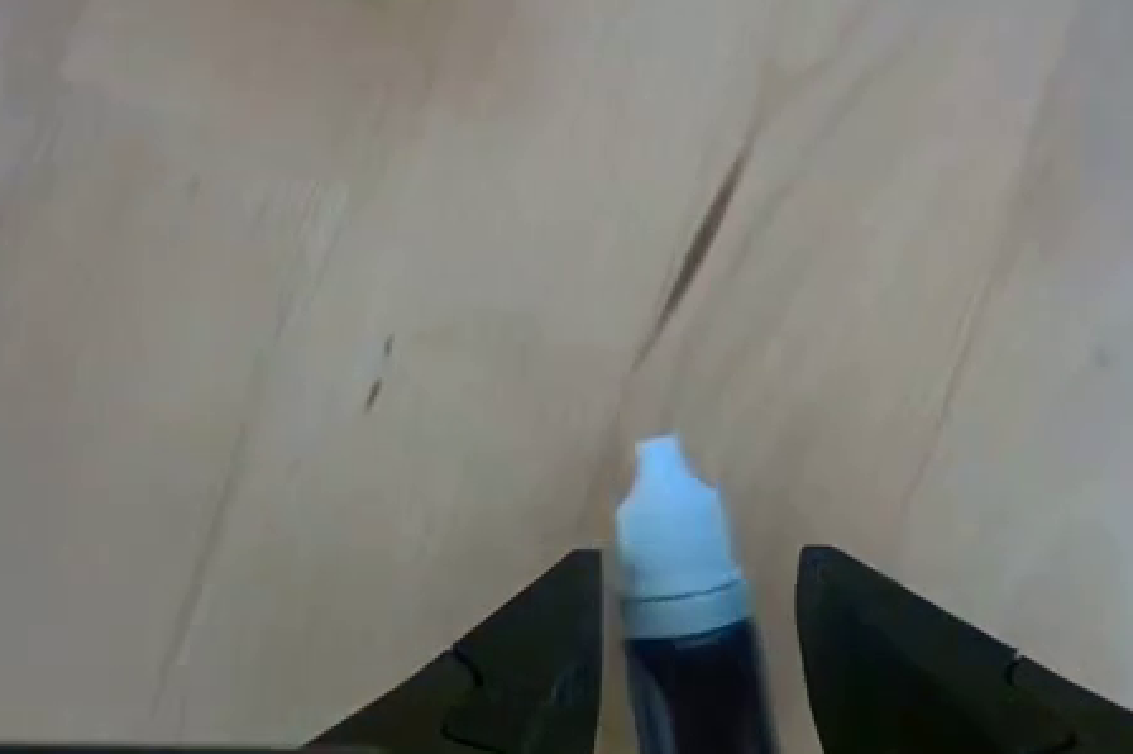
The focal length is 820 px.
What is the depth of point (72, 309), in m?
0.118
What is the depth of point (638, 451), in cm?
12.1
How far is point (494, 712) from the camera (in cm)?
6.3
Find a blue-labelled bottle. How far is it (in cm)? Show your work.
Location: (699, 694)
Opposite edges: (626, 638), (750, 617)
Apparent span = √((750 − 626)² + (638 − 617)²) = 126 px
Real span ≈ 1.7 cm
Distance = focal length × real span ÷ apparent span = 820 × 1.7 ÷ 126 = 11.1 cm
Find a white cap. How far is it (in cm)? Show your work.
Location: (681, 588)
Opposite edges: (656, 440), (689, 634)
Apparent span = √((689 − 656)² + (634 − 440)²) = 197 px
Real span ≈ 2.8 cm
Distance = focal length × real span ÷ apparent span = 820 × 2.8 ÷ 197 = 11.7 cm
